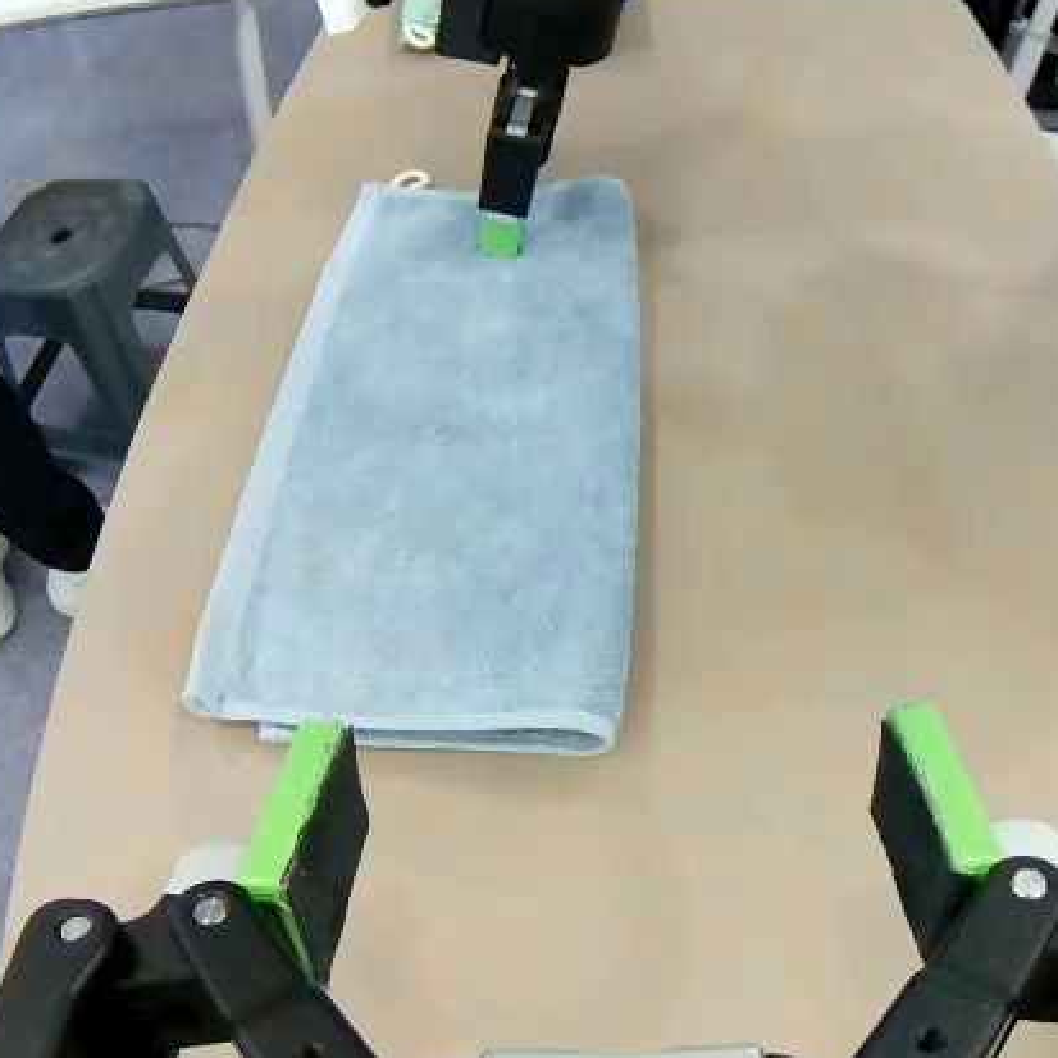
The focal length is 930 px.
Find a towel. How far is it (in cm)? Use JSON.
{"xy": [429, 569], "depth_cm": 41.0}
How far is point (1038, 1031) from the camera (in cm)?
30.6
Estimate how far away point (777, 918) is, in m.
0.333
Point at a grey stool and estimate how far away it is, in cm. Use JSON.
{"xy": [65, 267], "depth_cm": 115.0}
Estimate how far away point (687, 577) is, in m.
0.419
